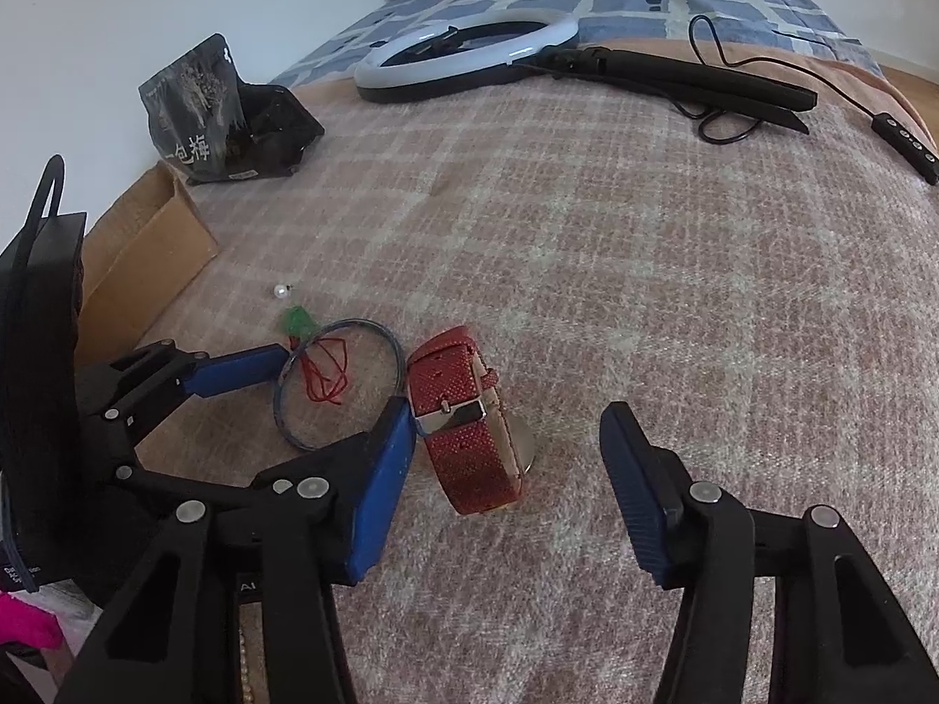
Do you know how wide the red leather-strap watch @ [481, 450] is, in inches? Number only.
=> 0.9
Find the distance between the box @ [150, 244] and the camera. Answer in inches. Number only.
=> 9.2
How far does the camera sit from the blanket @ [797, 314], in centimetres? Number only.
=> 15.4
